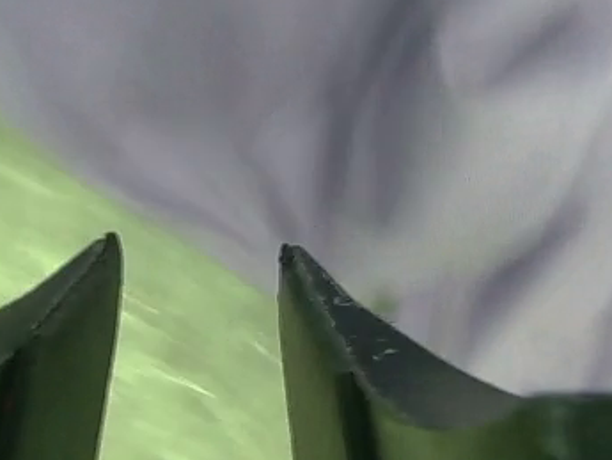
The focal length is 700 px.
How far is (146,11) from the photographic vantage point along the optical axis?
15.9cm

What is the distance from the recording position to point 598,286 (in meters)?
0.238

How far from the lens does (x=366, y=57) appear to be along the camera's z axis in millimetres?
178

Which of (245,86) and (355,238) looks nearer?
(245,86)

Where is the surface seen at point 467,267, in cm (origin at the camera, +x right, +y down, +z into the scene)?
(4.9, 1.1, 22.2)

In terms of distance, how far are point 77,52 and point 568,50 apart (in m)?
0.127

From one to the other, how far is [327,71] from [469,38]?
37 mm

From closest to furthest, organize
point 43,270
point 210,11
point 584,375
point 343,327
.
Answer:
point 343,327
point 210,11
point 43,270
point 584,375

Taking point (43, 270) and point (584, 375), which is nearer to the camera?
point (43, 270)

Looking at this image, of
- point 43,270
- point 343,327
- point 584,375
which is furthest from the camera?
point 584,375

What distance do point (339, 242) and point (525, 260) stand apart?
0.061 metres

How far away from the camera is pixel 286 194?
0.195 meters

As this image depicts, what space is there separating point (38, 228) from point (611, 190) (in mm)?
167

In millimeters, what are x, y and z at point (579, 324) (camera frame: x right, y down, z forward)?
(90, 31, 245)

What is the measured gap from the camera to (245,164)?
0.187 metres

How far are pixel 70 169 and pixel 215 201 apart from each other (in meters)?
0.040

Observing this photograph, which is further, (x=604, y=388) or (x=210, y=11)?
(x=604, y=388)

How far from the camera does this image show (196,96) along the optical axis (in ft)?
0.570

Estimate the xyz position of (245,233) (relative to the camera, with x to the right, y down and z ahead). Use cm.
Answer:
(-1.8, 0.1, 20.0)

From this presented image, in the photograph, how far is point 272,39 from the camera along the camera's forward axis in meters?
0.170

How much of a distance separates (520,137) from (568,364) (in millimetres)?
96

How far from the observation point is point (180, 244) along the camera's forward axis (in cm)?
19.7

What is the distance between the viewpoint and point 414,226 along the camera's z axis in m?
0.210
